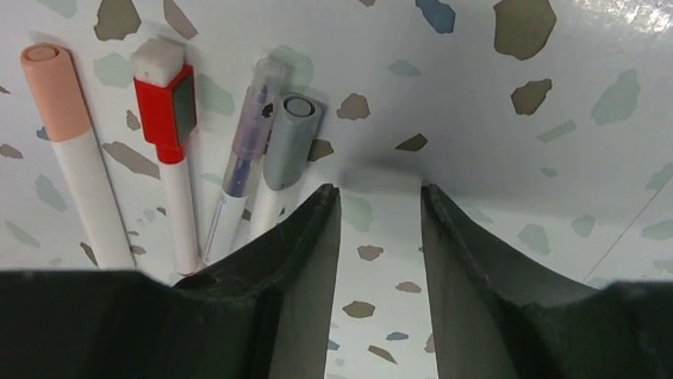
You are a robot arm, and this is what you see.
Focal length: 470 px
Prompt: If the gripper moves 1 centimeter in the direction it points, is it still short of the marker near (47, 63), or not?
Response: yes

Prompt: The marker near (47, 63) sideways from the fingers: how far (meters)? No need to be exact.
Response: Maybe 0.10 meters to the left.

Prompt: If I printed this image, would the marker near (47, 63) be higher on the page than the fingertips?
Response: Yes.

